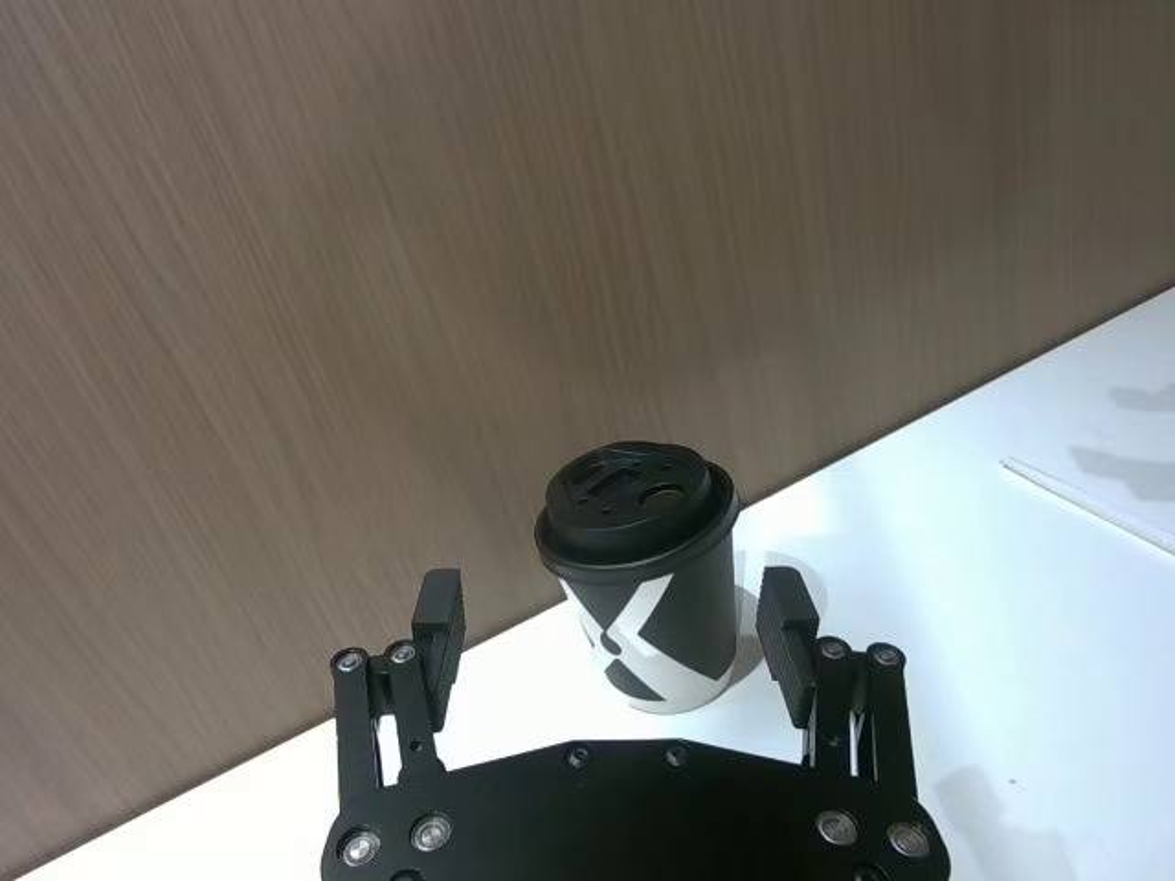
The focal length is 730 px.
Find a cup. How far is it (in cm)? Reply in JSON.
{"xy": [637, 518], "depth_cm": 28.8}
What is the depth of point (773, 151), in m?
0.405
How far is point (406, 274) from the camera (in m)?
0.343
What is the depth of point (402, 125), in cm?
32.3
